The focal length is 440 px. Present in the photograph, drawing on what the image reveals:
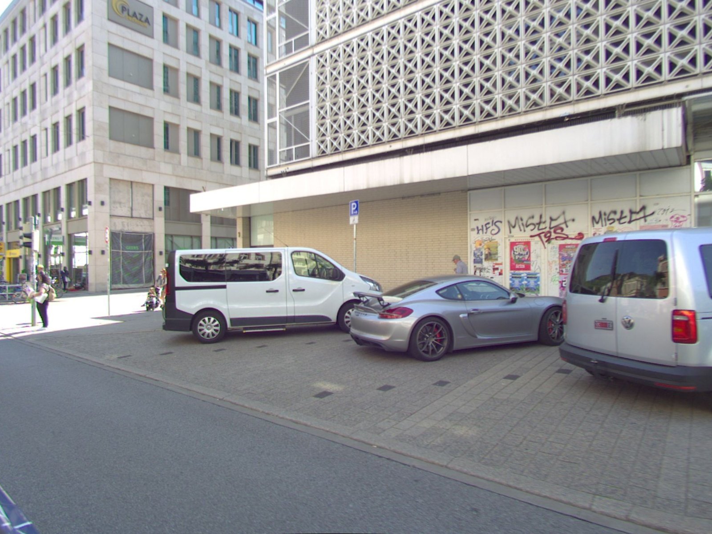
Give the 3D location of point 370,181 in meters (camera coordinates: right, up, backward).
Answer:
(0.44, 2.46, -13.13)

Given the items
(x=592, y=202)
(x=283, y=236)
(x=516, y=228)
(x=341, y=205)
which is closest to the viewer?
(x=592, y=202)

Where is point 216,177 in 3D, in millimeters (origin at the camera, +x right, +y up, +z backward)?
(-11883, 7381, -37423)

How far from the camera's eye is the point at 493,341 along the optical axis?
7.35 meters

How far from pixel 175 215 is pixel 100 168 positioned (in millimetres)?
6298

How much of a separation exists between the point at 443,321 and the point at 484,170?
5.55 metres

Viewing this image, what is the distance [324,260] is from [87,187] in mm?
27902

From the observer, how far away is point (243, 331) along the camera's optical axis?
9.42m

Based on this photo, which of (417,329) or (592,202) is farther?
(592,202)

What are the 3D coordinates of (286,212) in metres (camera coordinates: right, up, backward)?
(-2.98, 2.29, -18.88)

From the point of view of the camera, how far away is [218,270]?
909 centimetres

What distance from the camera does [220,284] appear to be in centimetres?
899

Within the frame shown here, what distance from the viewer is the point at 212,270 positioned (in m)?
9.08

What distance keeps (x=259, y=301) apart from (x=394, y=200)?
7.98 meters

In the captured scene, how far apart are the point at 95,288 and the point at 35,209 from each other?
46.1ft

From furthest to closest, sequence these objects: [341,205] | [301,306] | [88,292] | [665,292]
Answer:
[88,292], [341,205], [301,306], [665,292]

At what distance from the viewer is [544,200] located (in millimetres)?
12803

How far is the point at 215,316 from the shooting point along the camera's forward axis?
8.99 metres

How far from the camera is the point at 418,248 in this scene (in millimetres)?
15237

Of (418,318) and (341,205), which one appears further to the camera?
(341,205)

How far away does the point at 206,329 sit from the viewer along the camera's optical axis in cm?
894

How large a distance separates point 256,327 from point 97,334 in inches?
189

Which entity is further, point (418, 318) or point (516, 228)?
point (516, 228)
